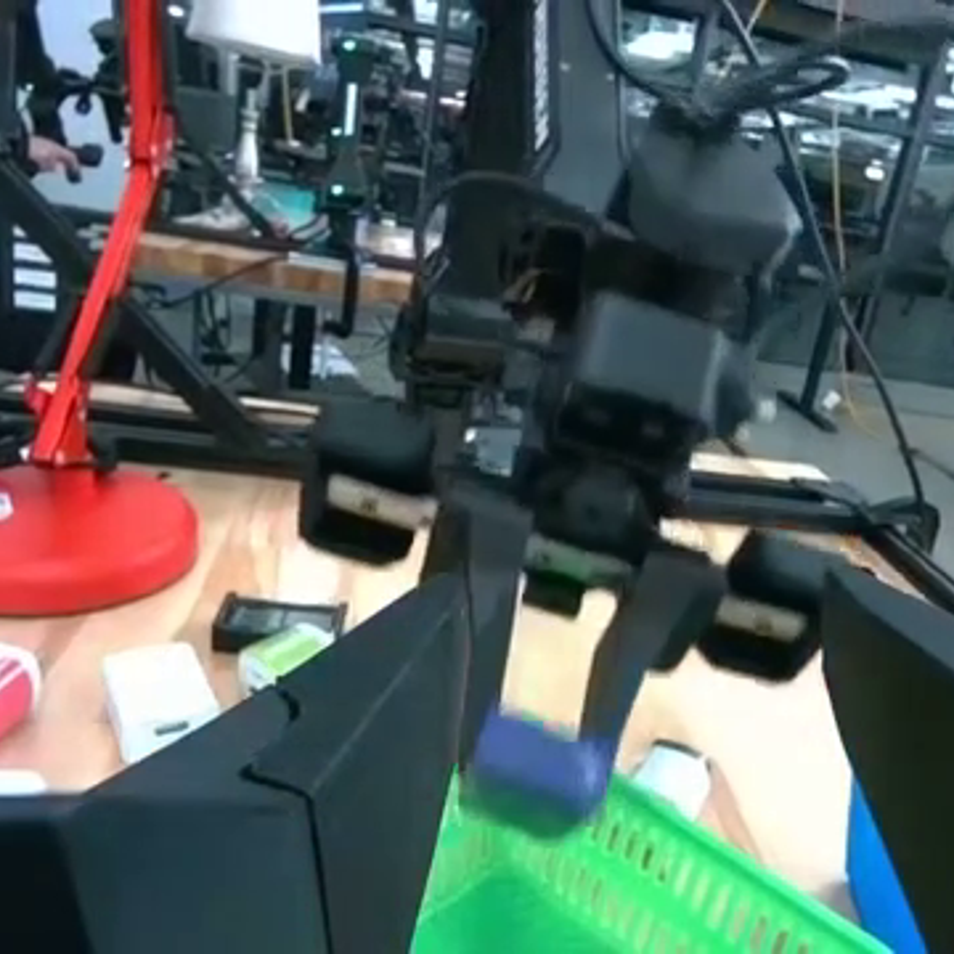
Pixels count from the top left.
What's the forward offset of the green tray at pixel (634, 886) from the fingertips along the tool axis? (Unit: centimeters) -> 12.7 cm
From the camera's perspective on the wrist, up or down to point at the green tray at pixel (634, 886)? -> down
